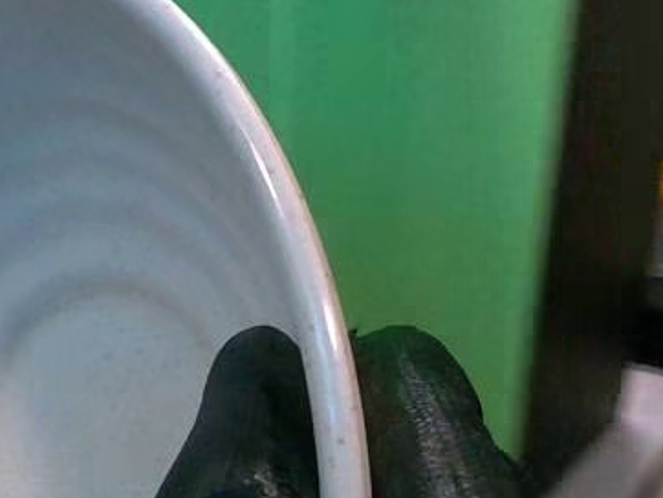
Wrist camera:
Q: Is the spot at (74, 244) nearer the camera than the spot at (224, 237) is? Reply YES or NO.
A: NO
Q: Quick one: depth of the spot at (48, 246)? Round it.
A: I'd say 13 cm.
Q: Give me the direct distance from the spot at (187, 328) to the spot at (61, 242). Round it.
A: 3 cm
Q: How much distance separates the camera from the spot at (28, 401)? Round it.
A: Depth: 14 cm.
Q: Is the spot at (61, 242) nearer than 20 cm to the camera or not? Reply YES or NO.
A: YES
